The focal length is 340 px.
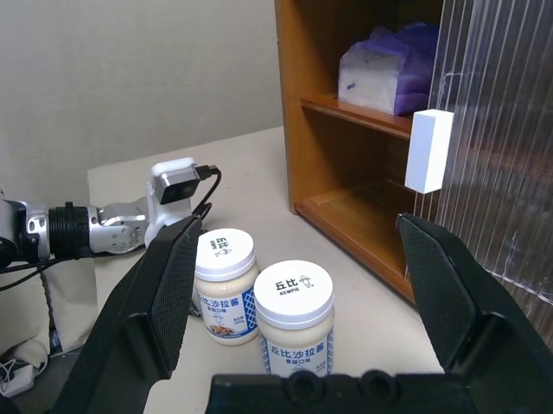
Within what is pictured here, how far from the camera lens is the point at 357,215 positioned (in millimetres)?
435

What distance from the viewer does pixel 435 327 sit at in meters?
0.084

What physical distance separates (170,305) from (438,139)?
0.700ft

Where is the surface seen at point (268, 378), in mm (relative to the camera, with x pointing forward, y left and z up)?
(62, 1, -32)

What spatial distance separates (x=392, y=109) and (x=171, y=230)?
0.281 meters

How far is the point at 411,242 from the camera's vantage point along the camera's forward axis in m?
0.101

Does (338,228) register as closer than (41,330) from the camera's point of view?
Yes

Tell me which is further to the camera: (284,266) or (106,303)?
(284,266)

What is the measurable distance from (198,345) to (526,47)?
32.4 centimetres

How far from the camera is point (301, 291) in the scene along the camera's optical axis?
232 mm

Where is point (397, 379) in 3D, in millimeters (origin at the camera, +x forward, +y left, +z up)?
(62, -23, -32)

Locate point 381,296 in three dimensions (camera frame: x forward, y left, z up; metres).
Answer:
(0.339, -0.109, -0.090)

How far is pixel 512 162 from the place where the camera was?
0.206 meters

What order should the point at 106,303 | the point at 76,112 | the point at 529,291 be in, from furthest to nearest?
the point at 76,112
the point at 529,291
the point at 106,303

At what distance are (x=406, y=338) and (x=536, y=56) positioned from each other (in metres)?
0.228

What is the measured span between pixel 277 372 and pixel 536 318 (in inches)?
6.99

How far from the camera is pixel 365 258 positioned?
36.5 centimetres

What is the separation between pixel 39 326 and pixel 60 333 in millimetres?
70

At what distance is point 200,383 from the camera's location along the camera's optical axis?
279 mm

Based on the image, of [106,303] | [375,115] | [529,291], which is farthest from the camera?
[375,115]

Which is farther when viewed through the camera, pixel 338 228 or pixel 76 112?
pixel 76 112

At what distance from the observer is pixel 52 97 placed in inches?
35.23

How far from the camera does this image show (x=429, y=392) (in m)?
0.060
